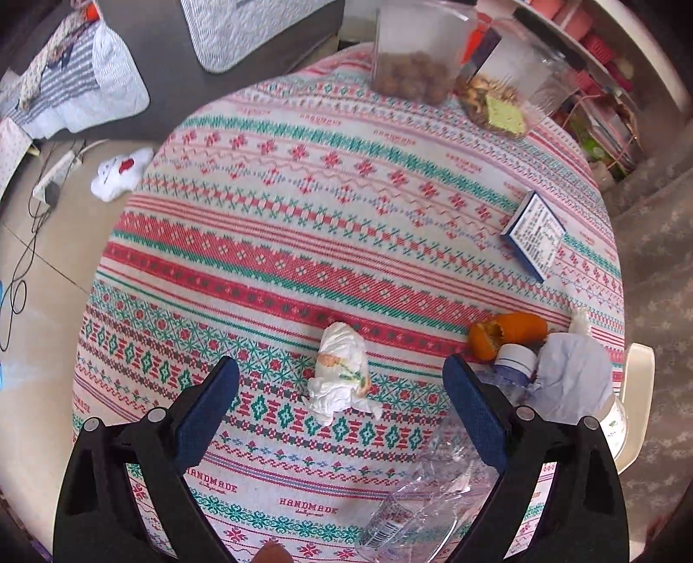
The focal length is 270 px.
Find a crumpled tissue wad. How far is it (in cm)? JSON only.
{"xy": [340, 372], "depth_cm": 14.0}
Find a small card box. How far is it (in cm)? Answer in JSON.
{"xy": [535, 234], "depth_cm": 19.2}
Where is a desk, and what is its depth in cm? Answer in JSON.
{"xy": [303, 208], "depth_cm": 18.7}
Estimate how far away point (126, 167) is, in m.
0.39
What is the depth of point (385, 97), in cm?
23.6
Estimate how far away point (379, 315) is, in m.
0.18
